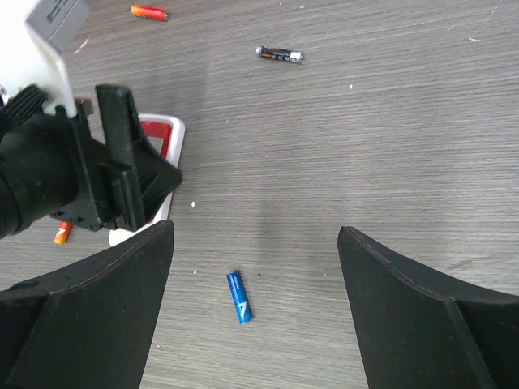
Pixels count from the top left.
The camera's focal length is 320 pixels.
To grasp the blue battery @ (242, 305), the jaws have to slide left.
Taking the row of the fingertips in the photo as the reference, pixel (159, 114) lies above it.
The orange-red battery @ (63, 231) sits 27.1 centimetres from the gripper's fingertips.
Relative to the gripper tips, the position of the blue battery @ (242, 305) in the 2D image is lower.
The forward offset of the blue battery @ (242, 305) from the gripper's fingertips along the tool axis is 1.5 centimetres.
